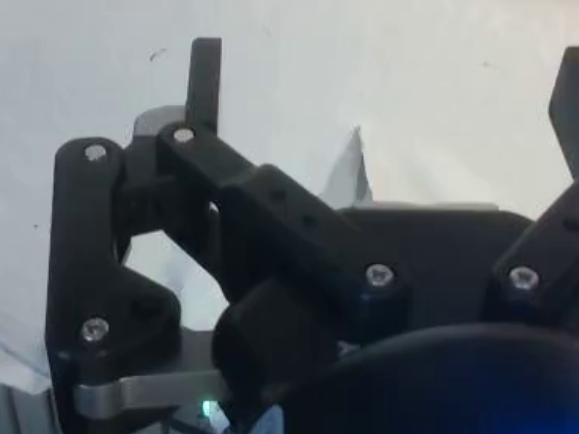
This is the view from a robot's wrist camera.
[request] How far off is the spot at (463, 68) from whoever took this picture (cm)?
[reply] 66.0 centimeters
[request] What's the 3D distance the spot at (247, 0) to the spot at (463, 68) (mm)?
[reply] 156 millimeters
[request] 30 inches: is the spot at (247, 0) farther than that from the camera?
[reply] no
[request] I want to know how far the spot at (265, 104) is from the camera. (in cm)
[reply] 68.7 centimeters
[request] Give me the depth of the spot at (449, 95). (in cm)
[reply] 67.8 centimeters
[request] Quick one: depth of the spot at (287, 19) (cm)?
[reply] 63.1 centimeters
